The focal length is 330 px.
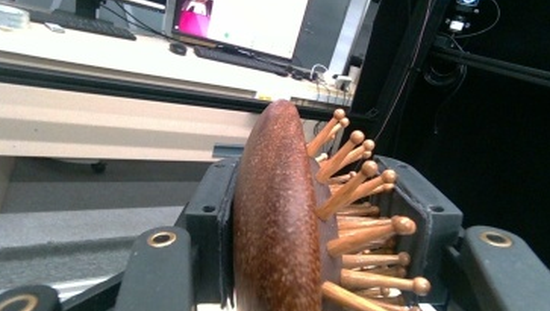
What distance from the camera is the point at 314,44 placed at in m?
3.98

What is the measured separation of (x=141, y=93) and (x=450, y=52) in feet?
3.52

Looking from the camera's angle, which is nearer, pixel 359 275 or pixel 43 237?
pixel 359 275

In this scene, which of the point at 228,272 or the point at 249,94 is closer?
the point at 228,272

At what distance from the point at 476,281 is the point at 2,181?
5.530 ft

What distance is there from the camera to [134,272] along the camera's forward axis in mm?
60

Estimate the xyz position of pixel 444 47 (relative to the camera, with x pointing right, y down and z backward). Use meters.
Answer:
(0.628, -0.399, -1.223)

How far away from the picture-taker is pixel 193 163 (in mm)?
2065

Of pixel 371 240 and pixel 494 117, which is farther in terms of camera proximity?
pixel 494 117

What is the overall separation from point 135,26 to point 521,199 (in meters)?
1.72

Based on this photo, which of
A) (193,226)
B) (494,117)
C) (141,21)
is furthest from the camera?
(141,21)

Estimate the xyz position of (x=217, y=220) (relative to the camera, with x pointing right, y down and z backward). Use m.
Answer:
(-0.014, 0.015, -0.077)

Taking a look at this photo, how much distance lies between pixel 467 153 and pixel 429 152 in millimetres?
165

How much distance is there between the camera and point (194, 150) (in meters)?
1.41

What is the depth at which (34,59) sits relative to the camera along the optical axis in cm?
97.7

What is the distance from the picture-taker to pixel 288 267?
63 millimetres

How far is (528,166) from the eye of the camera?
3.473 ft

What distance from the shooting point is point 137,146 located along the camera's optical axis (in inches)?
50.76

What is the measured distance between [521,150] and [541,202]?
0.566ft

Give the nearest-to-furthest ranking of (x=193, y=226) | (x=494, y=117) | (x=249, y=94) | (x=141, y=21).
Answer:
(x=193, y=226), (x=494, y=117), (x=249, y=94), (x=141, y=21)

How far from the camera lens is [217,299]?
0.08 m

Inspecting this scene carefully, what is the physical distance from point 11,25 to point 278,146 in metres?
1.23

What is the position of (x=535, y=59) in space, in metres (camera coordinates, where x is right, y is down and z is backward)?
(0.817, -0.299, -1.032)
